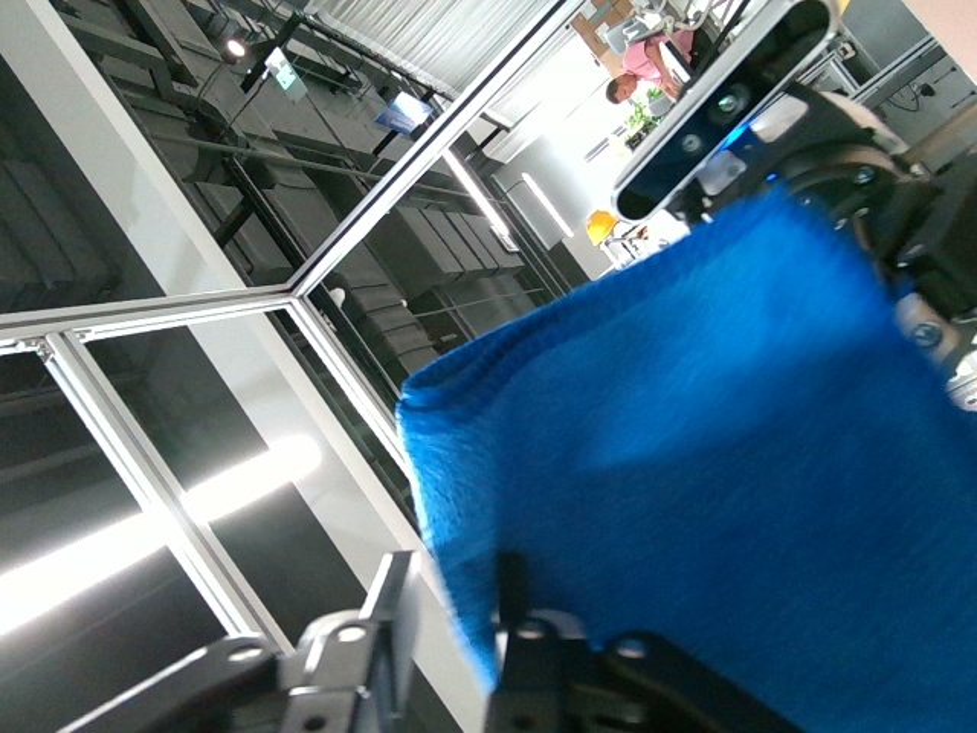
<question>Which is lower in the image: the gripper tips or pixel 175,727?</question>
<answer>pixel 175,727</answer>
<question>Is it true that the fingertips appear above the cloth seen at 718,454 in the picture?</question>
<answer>no</answer>
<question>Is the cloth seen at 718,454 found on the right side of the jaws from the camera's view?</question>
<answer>yes</answer>
